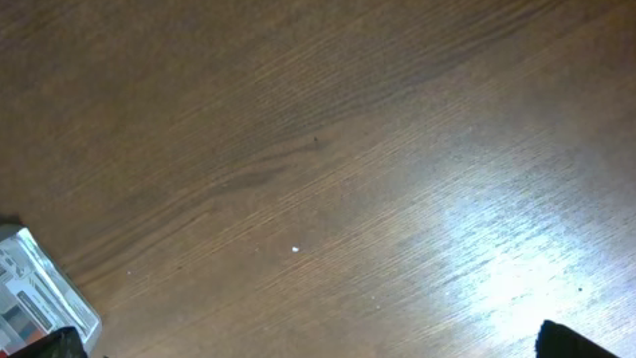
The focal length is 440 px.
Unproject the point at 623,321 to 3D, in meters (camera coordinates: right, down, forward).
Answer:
(0.269, 0.126, 0.392)

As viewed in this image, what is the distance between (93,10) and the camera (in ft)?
0.959

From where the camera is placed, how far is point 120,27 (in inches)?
11.68

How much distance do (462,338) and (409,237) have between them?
0.106m

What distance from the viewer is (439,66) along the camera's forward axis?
1.078 feet

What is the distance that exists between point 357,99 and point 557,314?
257 mm

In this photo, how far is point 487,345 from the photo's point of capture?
38.2cm

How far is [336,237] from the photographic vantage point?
34.6 centimetres

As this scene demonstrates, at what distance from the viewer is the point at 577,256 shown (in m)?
0.374

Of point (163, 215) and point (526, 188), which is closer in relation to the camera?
point (163, 215)

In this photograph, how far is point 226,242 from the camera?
336 mm

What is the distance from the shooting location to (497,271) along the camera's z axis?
0.368 metres

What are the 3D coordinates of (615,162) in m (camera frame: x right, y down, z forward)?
(0.238, -0.013, 0.360)

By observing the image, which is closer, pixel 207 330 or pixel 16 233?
pixel 16 233

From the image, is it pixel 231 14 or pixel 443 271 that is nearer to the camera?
pixel 231 14

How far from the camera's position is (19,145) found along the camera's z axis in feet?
0.996

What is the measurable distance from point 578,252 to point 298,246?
23.6 cm

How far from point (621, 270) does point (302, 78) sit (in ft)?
1.038

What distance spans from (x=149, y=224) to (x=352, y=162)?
0.532 feet

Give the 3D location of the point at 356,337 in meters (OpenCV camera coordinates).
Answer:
(0.032, 0.134, 0.366)

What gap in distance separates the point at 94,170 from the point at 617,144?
15.99 inches
